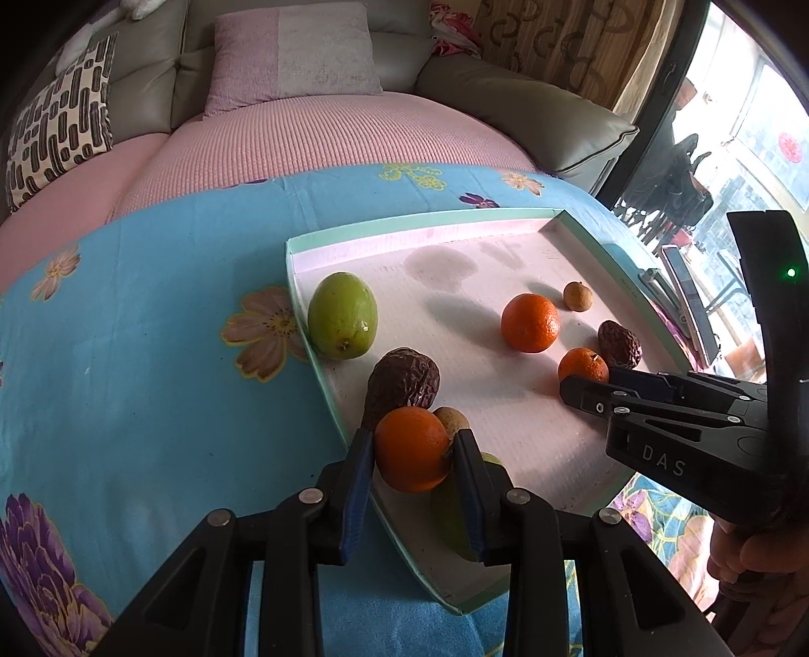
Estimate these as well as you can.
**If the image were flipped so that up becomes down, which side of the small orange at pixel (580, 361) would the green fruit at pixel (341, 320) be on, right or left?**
Left

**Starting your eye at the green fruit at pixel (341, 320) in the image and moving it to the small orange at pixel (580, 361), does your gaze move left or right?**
Right

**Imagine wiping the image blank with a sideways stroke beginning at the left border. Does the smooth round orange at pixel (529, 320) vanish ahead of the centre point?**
No

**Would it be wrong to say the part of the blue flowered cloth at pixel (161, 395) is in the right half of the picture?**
Yes

